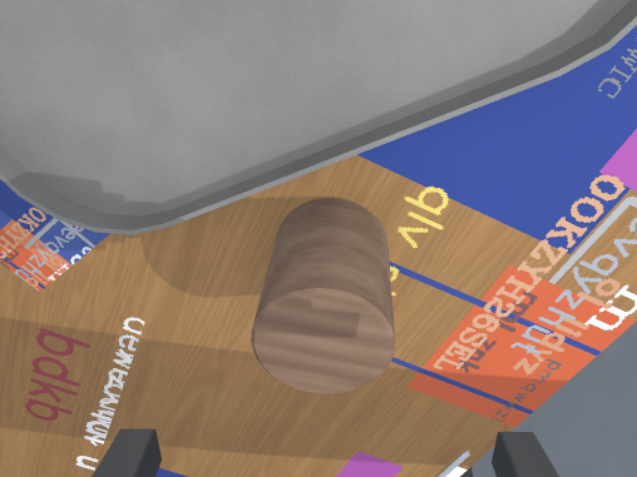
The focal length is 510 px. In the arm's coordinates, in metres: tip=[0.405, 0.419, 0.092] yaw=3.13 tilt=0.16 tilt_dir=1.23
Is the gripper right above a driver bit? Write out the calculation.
Driver bit: at (453, 466)
Going straight down, the gripper lands at: (335, 317)
Gap right in the image ≈ 0.071 m
Gap up in the image ≈ -0.166 m
Image right, in the arm's axes = (cos(yaw), sin(yaw)) = (cos(3.13), sin(3.13)) = (-1.000, 0.012)
Image up, in the arm's axes = (-sin(yaw), cos(yaw)) = (-0.012, -1.000)
Move = gap right × image right + gap up × image up = 0.071 × (-1.000, 0.012) + (-0.166) × (-0.012, -1.000) = (-0.069, 0.167) m
Target = tip + move = (0.405, 0.419) + (-0.069, 0.167) = (0.336, 0.586) m
Distance to move = √((-0.069)² + 0.167²) = 0.181 m
Lined up (within 0.02 m)? 0.181 ≥ 0.02, so no
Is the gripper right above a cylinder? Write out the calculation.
Cylinder: at (326, 299)
Going straight down, the gripper lands at: (335, 317)
Gap right in the image ≈ -0.002 m
Gap up in the image ≈ 0.007 m
Image right, in the arm's axes = (cos(yaw), sin(yaw)) = (cos(3.13), sin(3.13)) = (-1.000, 0.012)
Image up, in the arm's axes = (-sin(yaw), cos(yaw)) = (-0.012, -1.000)
Move = gap right × image right + gap up × image up = -0.002 × (-1.000, 0.012) + 0.007 × (-0.012, -1.000) = (0.002, -0.007) m
Target = tip + move = (0.405, 0.419) + (0.002, -0.007) = (0.407, 0.412) m
Distance to move = √(0.002² + (-0.007)²) = 0.007 m
Lined up (within 0.02 m)? 0.007 < 0.02, so yes
